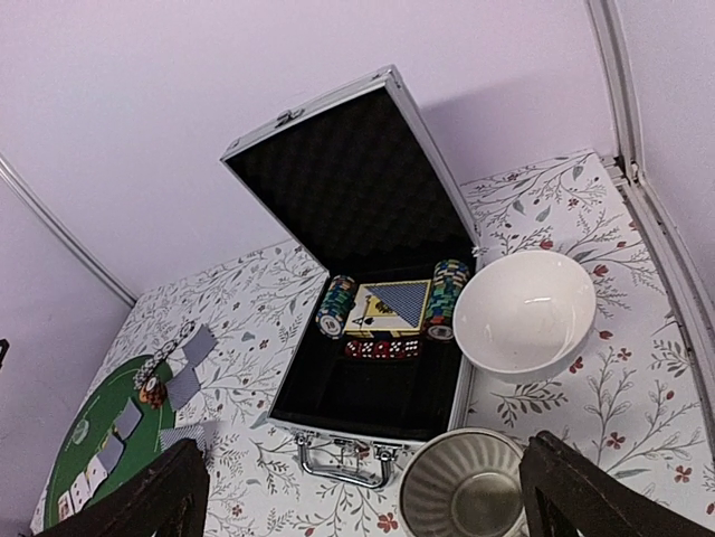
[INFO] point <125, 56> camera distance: 46 cm
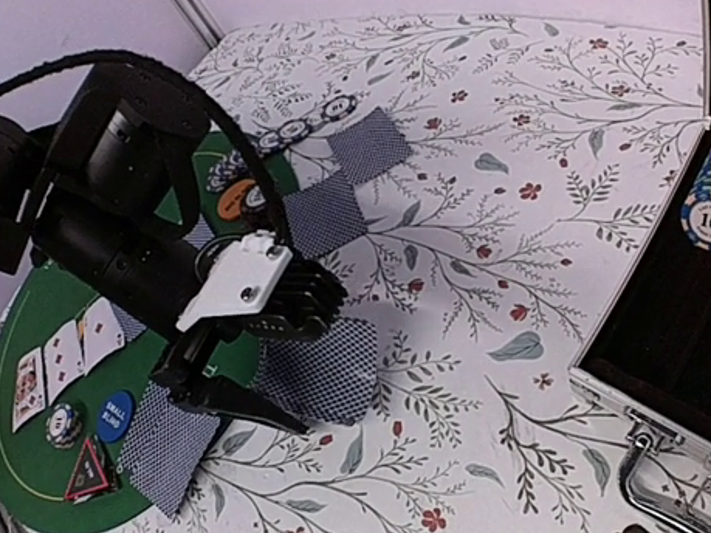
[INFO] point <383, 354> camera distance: 35 cm
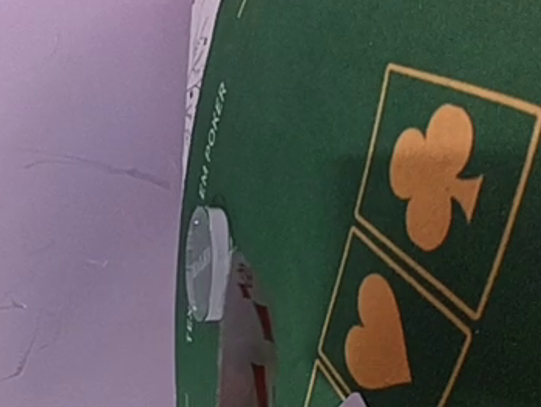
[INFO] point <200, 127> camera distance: 32 cm
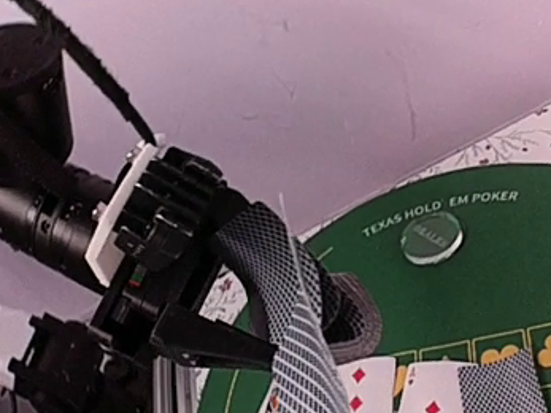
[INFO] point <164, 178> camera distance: 17 cm
